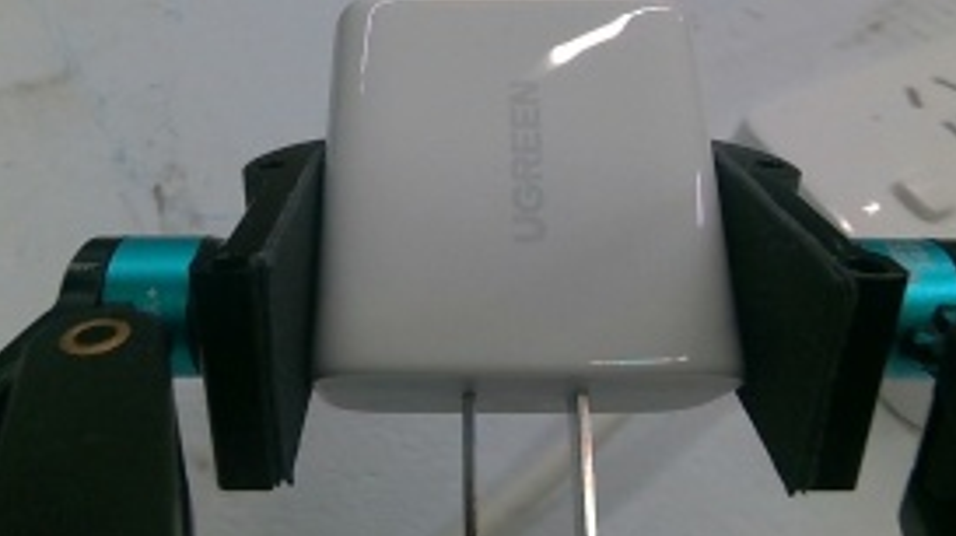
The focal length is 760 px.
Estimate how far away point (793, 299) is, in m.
0.08
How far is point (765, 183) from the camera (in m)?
0.09
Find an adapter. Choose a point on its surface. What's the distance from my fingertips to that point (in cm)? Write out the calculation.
Where the fingertips would meet: pixel (510, 243), depth ≈ 11.4 cm
Adapter: pixel (523, 264), depth ≈ 8.9 cm
Ahead = object depth - fingertip depth = 8.9 - 11.4 = -2.5 cm
Right of the fingertips ≈ 0.0 cm
Down from the fingertips ≈ 0.1 cm
Distance = sqrt(ahead^2 + right^2 + down^2) = sqrt((-2.5)^2 + 0.0^2 + 0.1^2) = 2.5 cm
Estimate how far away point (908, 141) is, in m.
0.20
